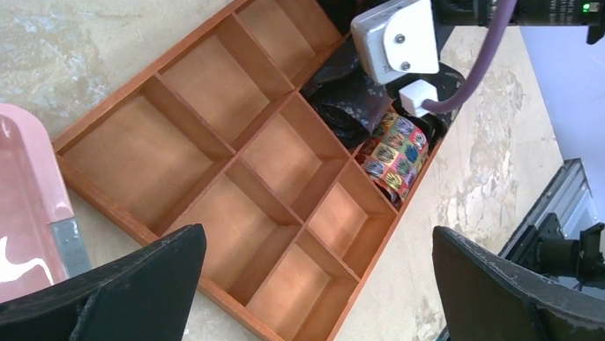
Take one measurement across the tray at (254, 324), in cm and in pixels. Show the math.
Physical size ≈ 26.4 cm
Edge pixels: (164, 54), (355, 302)
Size in pixels = √((355 - 164)² + (302 - 54)²) = 313 px
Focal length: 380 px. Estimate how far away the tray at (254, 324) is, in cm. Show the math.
Distance = focal length × physical size / size in pixels = 380 × 26.4 / 313 = 32.1 cm
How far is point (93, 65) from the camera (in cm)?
28.8
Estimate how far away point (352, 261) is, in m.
0.394
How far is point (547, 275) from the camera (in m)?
0.640
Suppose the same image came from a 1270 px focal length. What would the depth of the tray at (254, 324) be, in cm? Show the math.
Distance = focal length × physical size / size in pixels = 1270 × 26.4 / 313 = 107.1 cm
